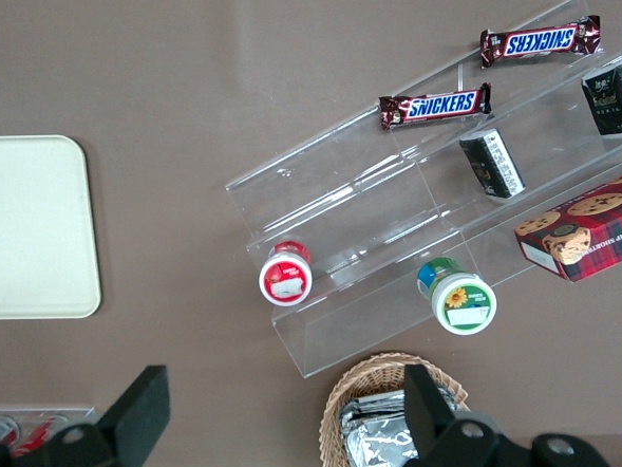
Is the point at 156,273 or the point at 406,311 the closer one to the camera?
the point at 406,311

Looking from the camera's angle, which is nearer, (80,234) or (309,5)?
(309,5)

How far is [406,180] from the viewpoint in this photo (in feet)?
1.881

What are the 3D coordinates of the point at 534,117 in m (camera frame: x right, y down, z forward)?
(0.297, -0.154, 0.551)

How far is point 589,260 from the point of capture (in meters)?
0.363

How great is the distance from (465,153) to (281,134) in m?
0.237

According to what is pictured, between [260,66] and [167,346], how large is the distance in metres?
0.418

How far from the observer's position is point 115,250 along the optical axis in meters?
0.597

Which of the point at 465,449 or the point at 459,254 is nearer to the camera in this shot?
the point at 465,449

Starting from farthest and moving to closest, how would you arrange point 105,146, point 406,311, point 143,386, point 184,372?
point 184,372 > point 105,146 > point 406,311 > point 143,386

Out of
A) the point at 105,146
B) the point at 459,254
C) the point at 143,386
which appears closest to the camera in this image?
the point at 143,386

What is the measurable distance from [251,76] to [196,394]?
466mm

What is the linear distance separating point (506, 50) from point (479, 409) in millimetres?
505

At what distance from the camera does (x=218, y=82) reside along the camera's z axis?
1.812 ft

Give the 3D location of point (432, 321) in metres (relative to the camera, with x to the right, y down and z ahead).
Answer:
(0.176, 0.128, 0.606)

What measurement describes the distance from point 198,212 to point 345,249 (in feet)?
0.697

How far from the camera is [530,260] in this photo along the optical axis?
1.491 ft

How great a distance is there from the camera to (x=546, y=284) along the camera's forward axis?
1.953 feet

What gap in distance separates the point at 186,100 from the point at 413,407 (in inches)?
20.64

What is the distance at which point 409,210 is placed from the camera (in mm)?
581

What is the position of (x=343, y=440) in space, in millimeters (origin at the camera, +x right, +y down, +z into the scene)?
(46, 290, 595)

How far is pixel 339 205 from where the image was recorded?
574 millimetres

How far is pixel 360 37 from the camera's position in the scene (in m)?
0.540
